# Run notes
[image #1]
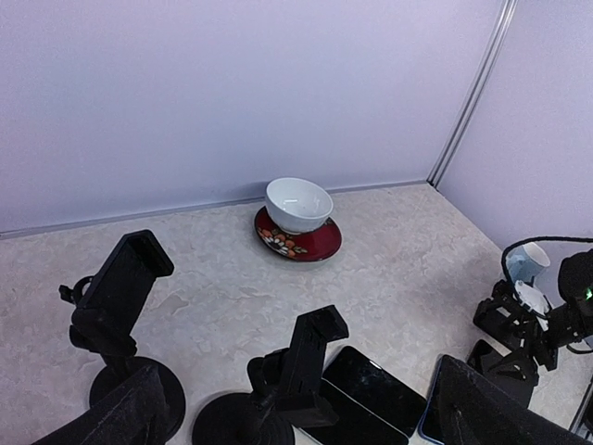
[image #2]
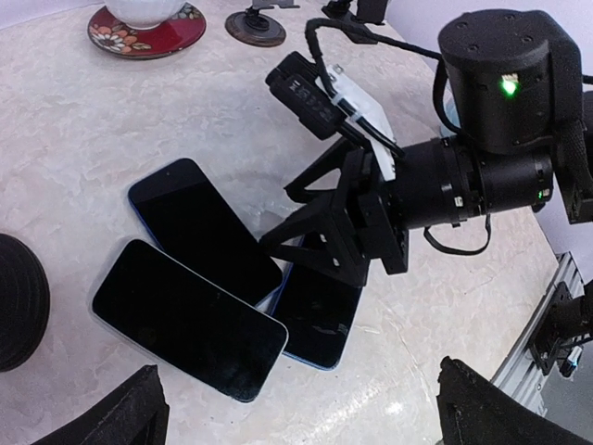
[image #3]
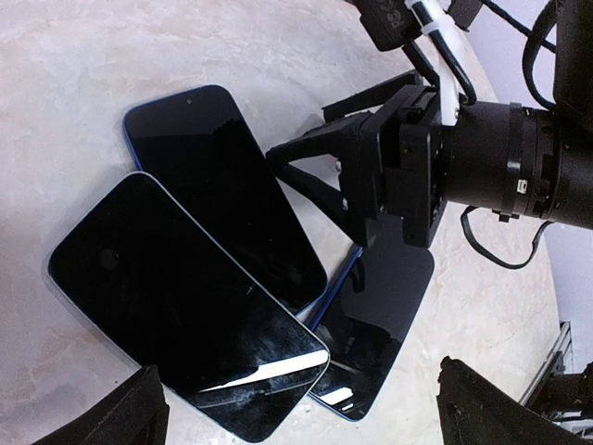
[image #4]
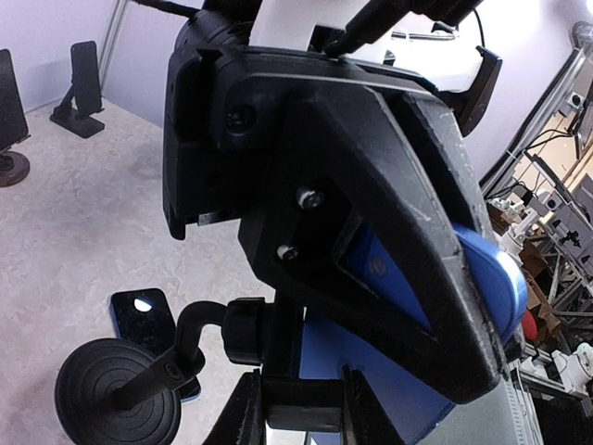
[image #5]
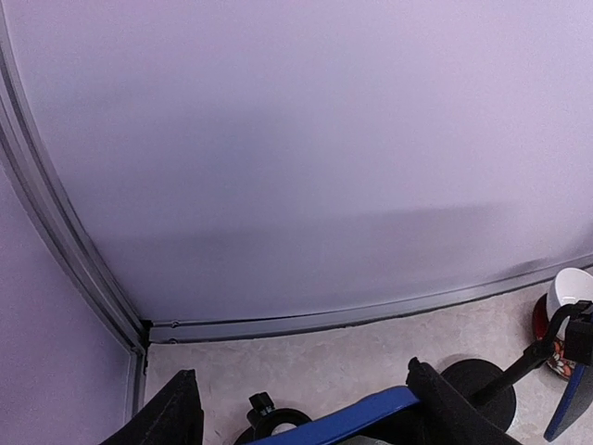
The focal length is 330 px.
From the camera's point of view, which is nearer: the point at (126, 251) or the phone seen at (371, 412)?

The phone seen at (371, 412) is nearer the lens.

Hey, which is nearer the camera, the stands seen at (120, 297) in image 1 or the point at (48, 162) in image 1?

The stands seen at (120, 297) in image 1, it seems.

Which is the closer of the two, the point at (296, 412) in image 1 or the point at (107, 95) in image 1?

Pretty sure it's the point at (296, 412) in image 1.

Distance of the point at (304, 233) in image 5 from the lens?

That's 13 in.

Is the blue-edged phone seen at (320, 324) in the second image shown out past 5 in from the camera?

yes

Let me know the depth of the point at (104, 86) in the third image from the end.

Depth: 6 in.

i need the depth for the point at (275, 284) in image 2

Roughly 11 in.

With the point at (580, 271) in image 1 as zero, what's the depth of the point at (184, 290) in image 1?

The gap is 6 in.

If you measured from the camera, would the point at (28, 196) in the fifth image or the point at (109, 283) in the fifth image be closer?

The point at (28, 196) in the fifth image.

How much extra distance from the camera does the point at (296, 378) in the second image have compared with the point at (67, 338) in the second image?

The point at (296, 378) in the second image sits 2 in further back.

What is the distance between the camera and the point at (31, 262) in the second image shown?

8 in from the camera.

